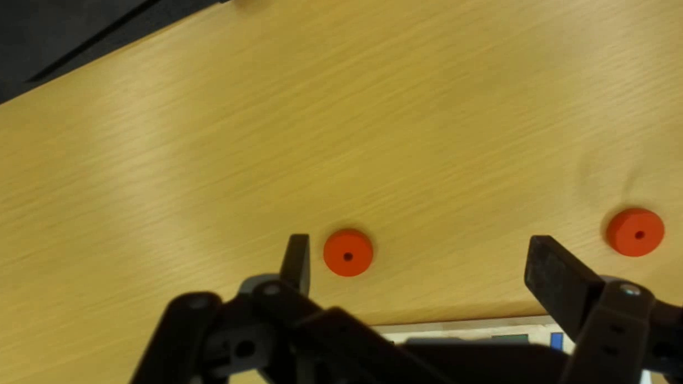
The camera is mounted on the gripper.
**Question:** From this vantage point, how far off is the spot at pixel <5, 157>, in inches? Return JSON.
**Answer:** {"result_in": 11.4}

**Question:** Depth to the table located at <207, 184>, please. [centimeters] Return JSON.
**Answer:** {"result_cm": 29.5}

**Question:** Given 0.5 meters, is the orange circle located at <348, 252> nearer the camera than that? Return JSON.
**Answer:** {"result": true}

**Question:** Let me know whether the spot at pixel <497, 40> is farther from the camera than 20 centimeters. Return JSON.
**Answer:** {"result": true}

